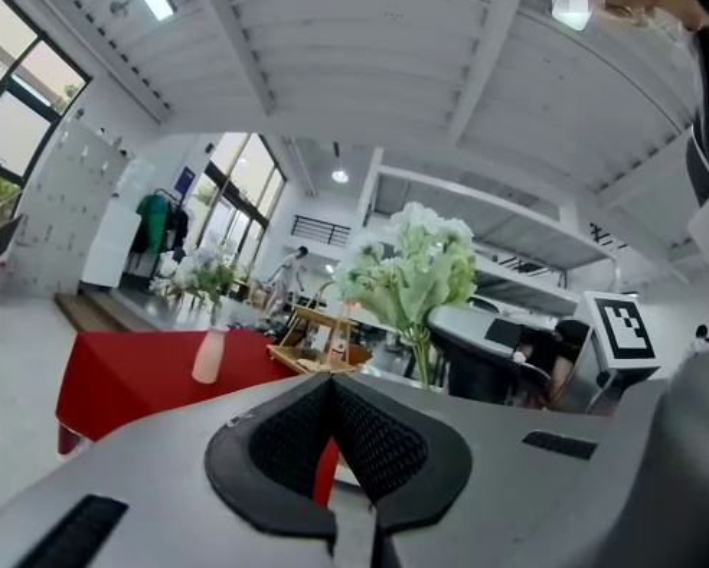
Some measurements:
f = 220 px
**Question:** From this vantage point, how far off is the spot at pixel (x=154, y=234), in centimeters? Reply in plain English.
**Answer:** The depth of the spot at pixel (x=154, y=234) is 233.2 cm.

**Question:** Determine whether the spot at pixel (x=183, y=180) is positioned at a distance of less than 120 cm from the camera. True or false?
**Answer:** False

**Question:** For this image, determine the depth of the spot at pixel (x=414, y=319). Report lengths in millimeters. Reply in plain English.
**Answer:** The distance between the lens and the spot at pixel (x=414, y=319) is 196 mm.

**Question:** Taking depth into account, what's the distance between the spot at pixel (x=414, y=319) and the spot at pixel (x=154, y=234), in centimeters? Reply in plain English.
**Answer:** Taking depth into account, the spot at pixel (x=414, y=319) and the spot at pixel (x=154, y=234) are 368.7 cm apart.

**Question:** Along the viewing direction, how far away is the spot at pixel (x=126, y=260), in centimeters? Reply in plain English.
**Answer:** From the viewpoint of this photo, the spot at pixel (x=126, y=260) is 200.1 cm away.

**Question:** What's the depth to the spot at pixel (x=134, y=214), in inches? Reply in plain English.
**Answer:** From where the picture was taken, the spot at pixel (x=134, y=214) is about 75.7 in away.

